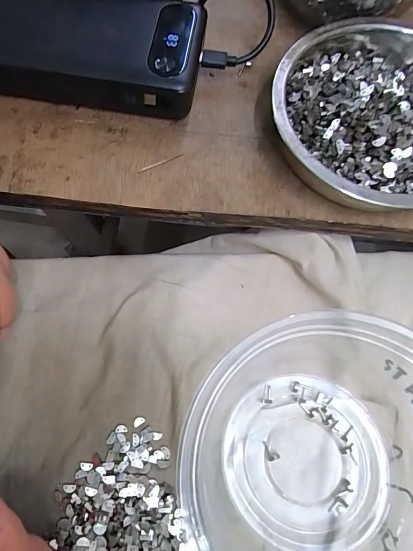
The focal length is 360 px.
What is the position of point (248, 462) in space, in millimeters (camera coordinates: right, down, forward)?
(21, 102, 201)

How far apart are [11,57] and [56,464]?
0.763 ft

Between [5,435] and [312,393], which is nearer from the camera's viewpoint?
[5,435]

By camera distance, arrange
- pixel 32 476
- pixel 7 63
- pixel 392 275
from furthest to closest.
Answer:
pixel 392 275, pixel 7 63, pixel 32 476

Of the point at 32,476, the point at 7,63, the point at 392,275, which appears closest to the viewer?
the point at 32,476

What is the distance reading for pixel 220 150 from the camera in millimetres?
223

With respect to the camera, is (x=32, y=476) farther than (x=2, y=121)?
No

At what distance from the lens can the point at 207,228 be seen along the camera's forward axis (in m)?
0.278

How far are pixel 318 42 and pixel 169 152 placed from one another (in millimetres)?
109

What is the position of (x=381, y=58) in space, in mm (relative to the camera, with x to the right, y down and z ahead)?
(106, -134, 240)

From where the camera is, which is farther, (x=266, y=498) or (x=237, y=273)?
(x=237, y=273)

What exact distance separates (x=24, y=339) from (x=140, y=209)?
103 millimetres

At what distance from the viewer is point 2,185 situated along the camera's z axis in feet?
0.658

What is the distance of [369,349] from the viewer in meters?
0.226

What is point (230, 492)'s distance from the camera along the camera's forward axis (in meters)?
0.195

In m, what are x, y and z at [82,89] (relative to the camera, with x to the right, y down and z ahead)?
(-0.075, -0.111, 0.208)

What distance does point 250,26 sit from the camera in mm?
249

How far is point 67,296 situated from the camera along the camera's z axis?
0.215 m

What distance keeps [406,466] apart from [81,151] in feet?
0.855

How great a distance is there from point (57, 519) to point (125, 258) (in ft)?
0.489

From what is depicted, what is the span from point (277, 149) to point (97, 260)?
0.433 ft

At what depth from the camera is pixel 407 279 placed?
0.248 m

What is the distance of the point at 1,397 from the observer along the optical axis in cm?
19.0
